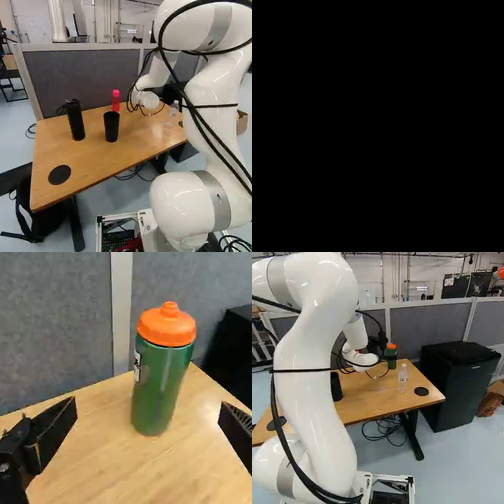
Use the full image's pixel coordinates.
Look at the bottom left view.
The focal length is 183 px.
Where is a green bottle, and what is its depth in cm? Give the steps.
Position in the image: (160, 383)
Edges: (135, 366), (185, 370)
Apparent size = √((185 - 135)² + (370 - 366)²) = 50 px
Actual size ≈ 6.4 cm
Distance from the camera = focal length · actual size / apparent size = 183 · 6.4 / 50 = 23.4 cm
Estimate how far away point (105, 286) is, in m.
0.32
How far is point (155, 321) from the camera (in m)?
0.20
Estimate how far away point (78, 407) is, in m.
0.35
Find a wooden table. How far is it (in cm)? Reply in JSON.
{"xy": [125, 486], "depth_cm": 25.3}
